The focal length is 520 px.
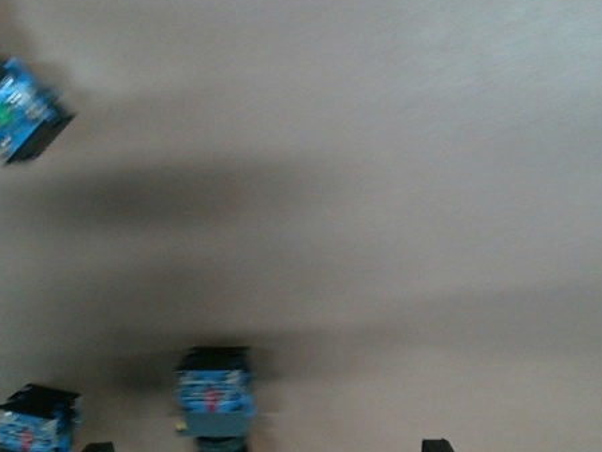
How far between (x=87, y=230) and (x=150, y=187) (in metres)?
0.043

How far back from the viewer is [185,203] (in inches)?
10.51

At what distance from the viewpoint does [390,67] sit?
245mm

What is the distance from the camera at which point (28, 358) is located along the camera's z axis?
0.968 feet

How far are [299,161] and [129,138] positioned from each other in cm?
8.6

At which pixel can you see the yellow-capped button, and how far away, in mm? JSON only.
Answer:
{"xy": [219, 427], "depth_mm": 260}

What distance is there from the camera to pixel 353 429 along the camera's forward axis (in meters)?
0.285

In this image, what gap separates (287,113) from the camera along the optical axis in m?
0.253

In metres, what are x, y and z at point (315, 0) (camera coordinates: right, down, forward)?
(0.007, -0.102, 0.242)

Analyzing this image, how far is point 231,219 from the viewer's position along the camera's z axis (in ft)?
0.875

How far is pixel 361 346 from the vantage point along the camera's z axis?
274mm

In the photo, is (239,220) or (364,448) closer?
(239,220)

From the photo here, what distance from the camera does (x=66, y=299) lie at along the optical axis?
0.285 metres

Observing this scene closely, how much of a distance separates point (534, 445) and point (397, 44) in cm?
22.4

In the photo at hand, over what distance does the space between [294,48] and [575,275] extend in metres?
0.177

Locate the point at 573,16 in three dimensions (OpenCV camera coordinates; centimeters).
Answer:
(12.0, -9.2, 23.3)

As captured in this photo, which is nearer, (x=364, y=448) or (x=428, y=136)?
(x=428, y=136)
